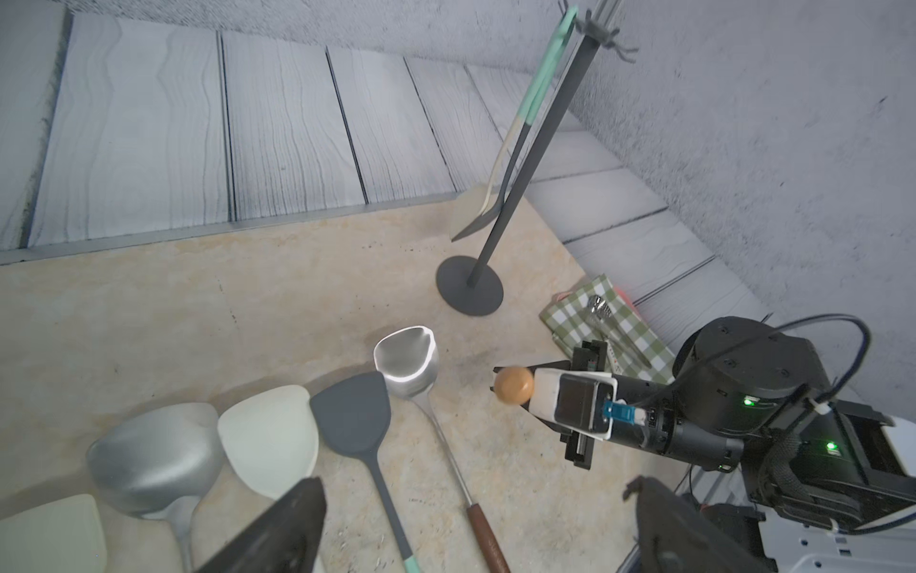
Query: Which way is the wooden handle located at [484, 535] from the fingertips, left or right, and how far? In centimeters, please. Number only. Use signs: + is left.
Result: -1.9
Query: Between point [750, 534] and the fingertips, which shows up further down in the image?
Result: point [750, 534]
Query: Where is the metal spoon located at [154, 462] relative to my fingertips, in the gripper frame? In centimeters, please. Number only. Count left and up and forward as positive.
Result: (+31.3, -18.6, +15.5)
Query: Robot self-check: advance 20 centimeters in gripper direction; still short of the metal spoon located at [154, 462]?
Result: no
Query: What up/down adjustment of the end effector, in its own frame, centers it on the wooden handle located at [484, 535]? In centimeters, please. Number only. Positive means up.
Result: -32.6
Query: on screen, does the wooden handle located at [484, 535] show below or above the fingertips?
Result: below
